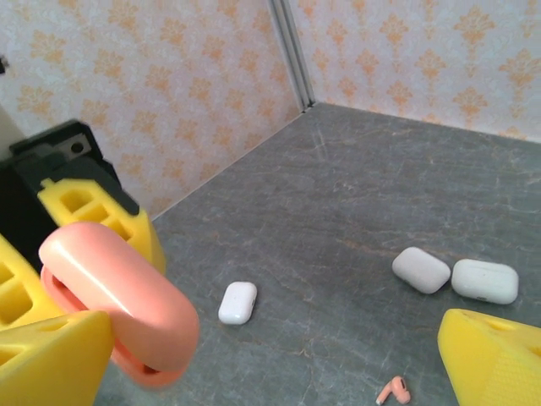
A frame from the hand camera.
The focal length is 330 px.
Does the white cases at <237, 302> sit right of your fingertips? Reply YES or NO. NO
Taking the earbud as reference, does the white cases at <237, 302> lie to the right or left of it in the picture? Left
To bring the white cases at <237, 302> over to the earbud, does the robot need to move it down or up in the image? Down
